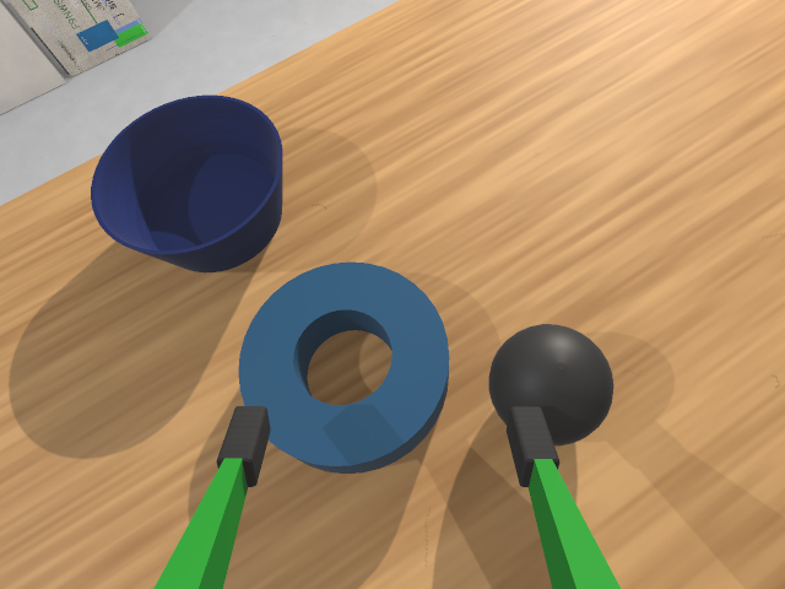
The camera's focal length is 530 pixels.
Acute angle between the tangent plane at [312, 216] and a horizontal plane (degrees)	0 deg
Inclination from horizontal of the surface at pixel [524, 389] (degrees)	38 deg
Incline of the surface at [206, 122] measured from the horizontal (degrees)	74 deg
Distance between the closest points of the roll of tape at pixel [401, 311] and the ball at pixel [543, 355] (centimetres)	1.3 cm
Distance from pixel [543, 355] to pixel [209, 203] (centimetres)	14.6 cm
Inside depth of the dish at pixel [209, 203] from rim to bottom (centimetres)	2.5 cm
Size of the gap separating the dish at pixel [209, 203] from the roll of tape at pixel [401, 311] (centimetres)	2.3 cm
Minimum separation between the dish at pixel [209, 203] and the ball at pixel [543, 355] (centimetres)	9.3 cm
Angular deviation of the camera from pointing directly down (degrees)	26 deg
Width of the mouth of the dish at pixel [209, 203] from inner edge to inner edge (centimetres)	6.9 cm
